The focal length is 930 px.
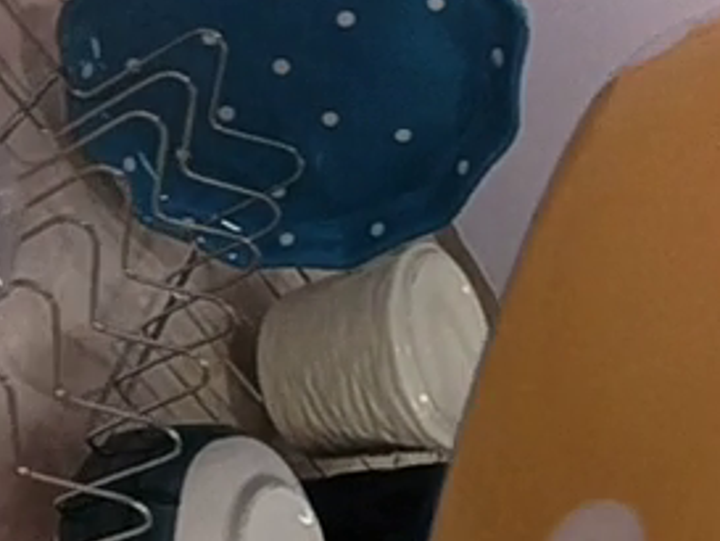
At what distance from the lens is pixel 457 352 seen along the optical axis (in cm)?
44.3

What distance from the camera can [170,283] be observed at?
433 millimetres

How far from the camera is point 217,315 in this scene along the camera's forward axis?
0.457 metres

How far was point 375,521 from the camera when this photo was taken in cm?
40.1

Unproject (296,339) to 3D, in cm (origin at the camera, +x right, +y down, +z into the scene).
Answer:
(-3.0, 3.2, 43.5)

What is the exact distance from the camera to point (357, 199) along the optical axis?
0.424 metres

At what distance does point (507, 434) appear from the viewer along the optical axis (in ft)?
0.211

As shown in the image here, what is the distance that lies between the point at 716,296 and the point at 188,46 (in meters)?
0.355

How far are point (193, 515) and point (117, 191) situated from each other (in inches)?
7.24

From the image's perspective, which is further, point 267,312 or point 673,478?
point 267,312

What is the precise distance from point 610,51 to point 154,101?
340mm

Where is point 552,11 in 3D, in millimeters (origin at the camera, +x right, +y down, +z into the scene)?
(129, -181, 620)

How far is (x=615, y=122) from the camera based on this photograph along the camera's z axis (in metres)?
0.074

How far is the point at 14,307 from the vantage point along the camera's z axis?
36.4 cm

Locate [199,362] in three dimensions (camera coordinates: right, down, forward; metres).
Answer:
(-0.078, 0.043, 0.444)

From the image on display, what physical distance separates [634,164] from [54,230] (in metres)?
0.357

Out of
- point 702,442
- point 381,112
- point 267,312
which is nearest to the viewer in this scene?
point 702,442

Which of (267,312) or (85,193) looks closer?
(85,193)

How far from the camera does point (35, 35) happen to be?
16.05 inches

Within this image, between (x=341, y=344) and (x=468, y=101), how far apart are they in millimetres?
121

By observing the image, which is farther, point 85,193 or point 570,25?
point 570,25

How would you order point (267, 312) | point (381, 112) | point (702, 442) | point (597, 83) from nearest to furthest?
point (702, 442) → point (381, 112) → point (267, 312) → point (597, 83)
